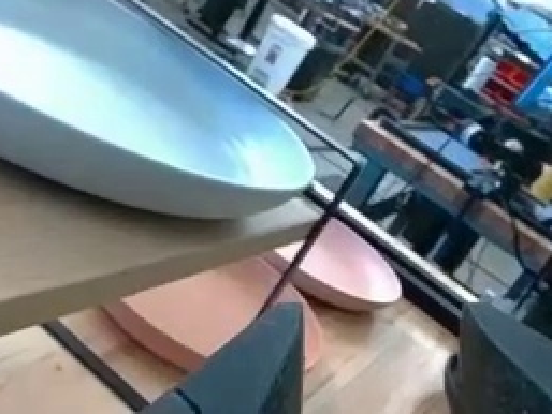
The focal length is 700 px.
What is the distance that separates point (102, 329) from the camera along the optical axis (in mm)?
424

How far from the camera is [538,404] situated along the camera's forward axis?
0.075 metres

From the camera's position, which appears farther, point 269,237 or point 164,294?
point 164,294

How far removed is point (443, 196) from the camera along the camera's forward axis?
1.786 metres

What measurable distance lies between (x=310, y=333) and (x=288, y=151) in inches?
11.53

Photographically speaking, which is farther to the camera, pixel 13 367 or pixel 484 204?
pixel 484 204

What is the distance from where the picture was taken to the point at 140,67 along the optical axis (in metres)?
0.327

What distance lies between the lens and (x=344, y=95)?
453.2 cm

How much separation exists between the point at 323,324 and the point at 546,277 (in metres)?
0.278

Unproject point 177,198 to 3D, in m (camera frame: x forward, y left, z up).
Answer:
(0.206, 0.028, 0.002)

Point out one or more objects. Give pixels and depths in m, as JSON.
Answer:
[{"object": "shelf plate", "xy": [46, 58], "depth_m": 0.294}]

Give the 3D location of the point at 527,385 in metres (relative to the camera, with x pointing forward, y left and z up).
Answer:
(0.077, -0.029, -0.020)

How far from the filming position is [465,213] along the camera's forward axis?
5.841ft

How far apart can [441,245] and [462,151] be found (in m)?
0.287

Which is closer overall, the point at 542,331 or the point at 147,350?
the point at 147,350

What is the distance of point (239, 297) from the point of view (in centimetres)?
55.3

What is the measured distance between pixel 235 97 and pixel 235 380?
0.250m

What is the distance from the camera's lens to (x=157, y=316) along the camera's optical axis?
46.9 cm
